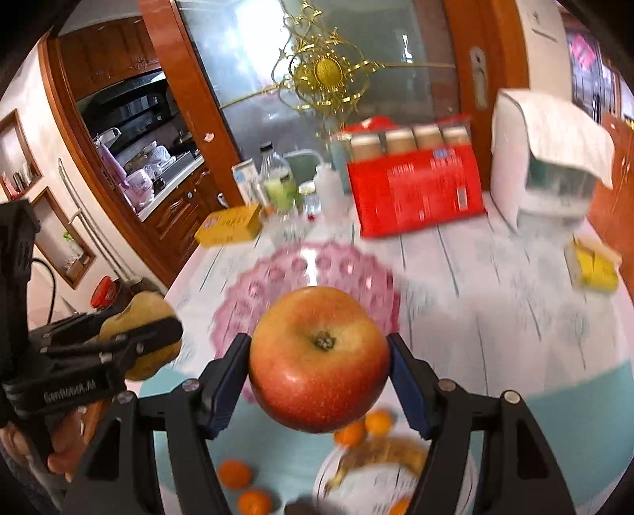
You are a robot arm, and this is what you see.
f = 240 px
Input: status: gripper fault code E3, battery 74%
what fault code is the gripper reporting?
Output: The gripper is reporting fault code E3.
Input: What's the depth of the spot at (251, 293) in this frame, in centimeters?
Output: 40.4 centimetres.
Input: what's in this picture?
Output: A black gripper holds a red and yellow apple above a table with a pink dish, small orange fruits, bottles and a red package, with a kitchen visible through a doorway behind.
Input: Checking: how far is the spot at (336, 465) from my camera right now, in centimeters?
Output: 23.2 centimetres.
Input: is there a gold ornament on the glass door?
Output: Yes, there's a gold ornament on the glass.
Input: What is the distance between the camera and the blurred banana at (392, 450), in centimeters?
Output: 20.9 centimetres.
